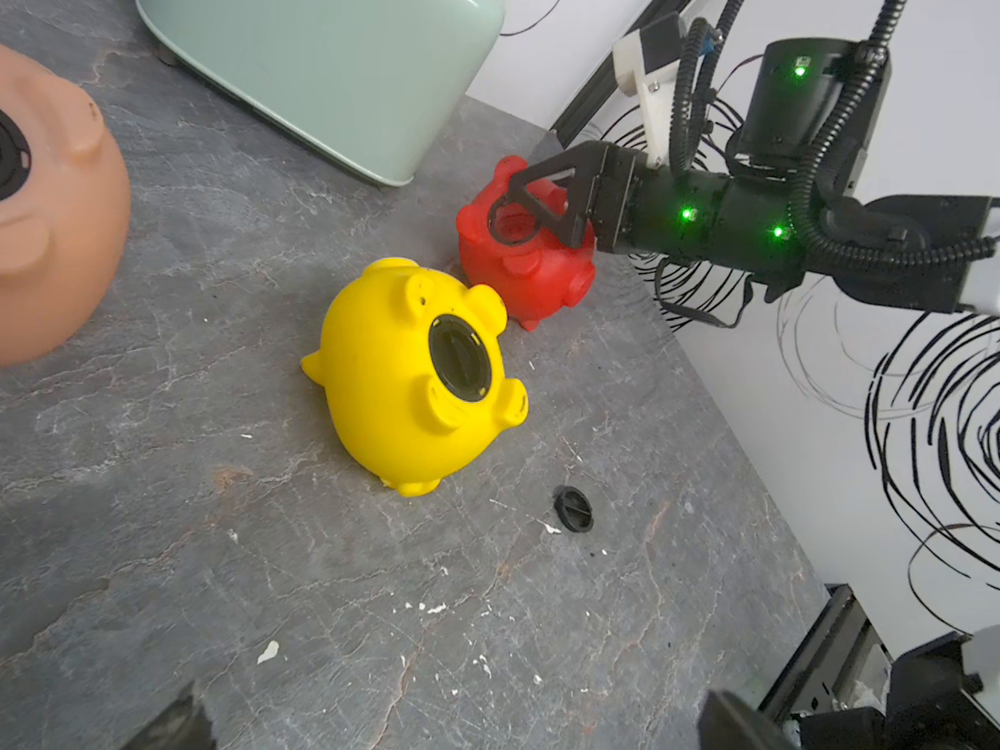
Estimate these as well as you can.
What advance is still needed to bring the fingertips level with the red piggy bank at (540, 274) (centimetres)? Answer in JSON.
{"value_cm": 36.6}
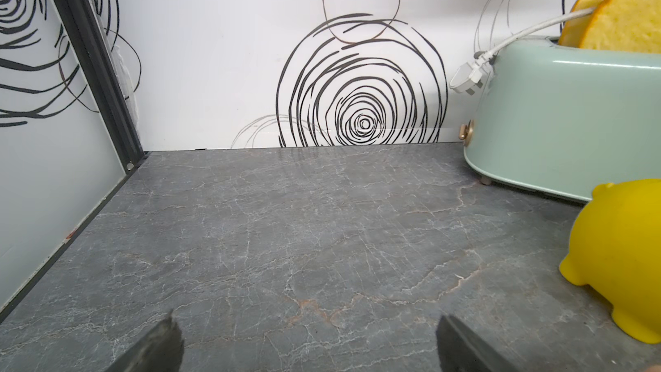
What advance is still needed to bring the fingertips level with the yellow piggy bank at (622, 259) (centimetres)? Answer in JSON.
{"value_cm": 9.5}
